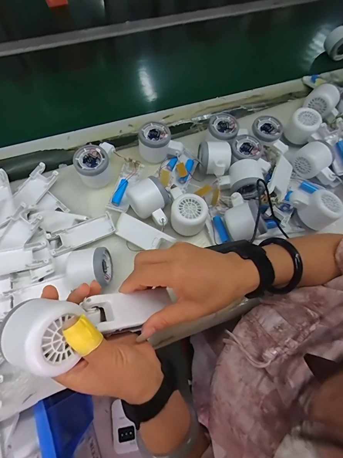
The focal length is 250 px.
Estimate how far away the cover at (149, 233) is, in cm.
41.4
